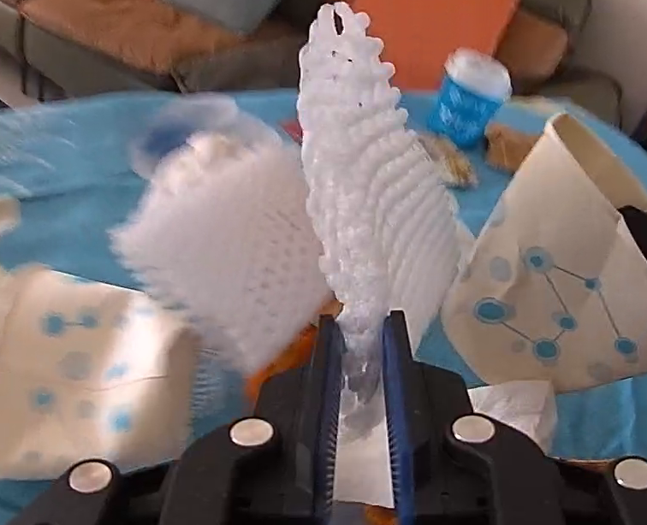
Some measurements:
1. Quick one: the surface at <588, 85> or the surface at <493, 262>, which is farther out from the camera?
the surface at <588, 85>
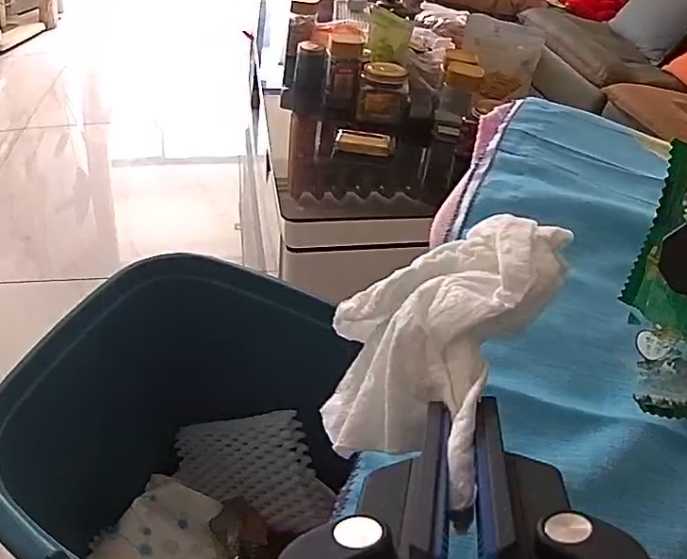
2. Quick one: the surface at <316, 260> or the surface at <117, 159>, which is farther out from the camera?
the surface at <117, 159>
